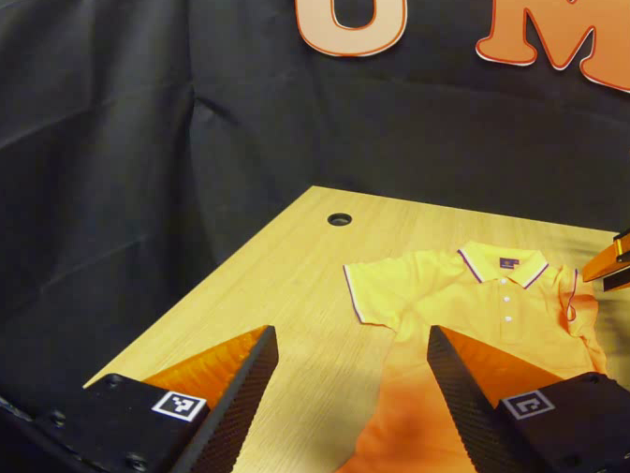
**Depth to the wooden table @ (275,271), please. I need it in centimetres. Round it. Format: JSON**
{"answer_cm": 57}

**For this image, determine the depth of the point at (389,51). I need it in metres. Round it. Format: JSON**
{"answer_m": 0.51}

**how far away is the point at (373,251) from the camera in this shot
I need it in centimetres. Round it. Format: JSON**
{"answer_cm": 60}

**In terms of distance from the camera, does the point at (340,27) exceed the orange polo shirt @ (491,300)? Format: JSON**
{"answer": true}

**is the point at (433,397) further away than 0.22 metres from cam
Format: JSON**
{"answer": true}

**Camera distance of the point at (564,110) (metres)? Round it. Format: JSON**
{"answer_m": 0.40}

